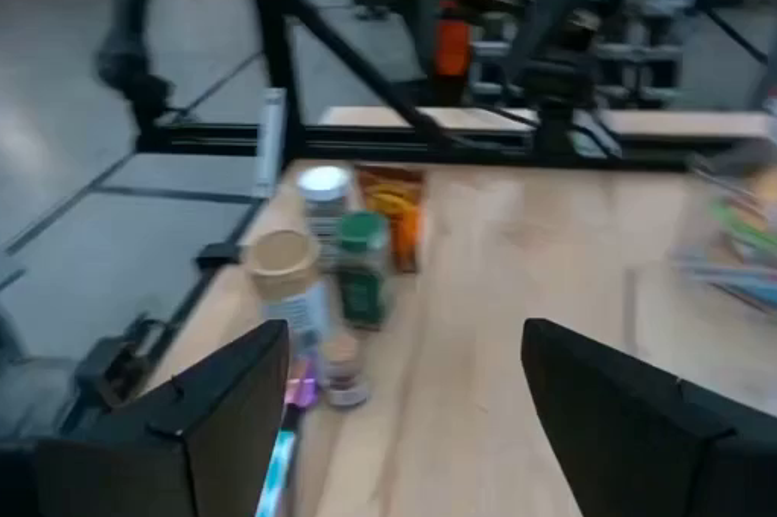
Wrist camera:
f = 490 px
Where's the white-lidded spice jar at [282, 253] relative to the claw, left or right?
I'm going with left.
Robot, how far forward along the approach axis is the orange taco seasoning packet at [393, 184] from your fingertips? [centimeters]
The orange taco seasoning packet at [393, 184] is 35.5 cm ahead.
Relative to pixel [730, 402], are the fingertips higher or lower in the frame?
The fingertips are higher in the frame.
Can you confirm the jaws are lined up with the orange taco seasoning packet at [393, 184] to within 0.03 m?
no
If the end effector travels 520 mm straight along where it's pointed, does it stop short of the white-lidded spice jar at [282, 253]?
no
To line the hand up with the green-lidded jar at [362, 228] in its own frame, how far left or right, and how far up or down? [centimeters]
To line the gripper up with the green-lidded jar at [362, 228] in its own frame, it should move 0.7 cm left and 6.8 cm down.
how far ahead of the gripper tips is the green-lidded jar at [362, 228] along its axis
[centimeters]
28.9 cm or so.
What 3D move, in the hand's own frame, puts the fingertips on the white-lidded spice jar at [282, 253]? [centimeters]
Measured from the fingertips in the tool frame, the white-lidded spice jar at [282, 253] lies 7.1 cm left, 8.2 cm down and 27.0 cm forward.
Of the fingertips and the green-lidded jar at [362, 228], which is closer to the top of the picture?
The green-lidded jar at [362, 228] is nearer the top of the picture than the fingertips.
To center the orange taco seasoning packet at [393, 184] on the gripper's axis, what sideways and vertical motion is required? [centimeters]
The alignment correction needed for the orange taco seasoning packet at [393, 184] in the tool frame is 2.2 cm right and 4.6 cm down.
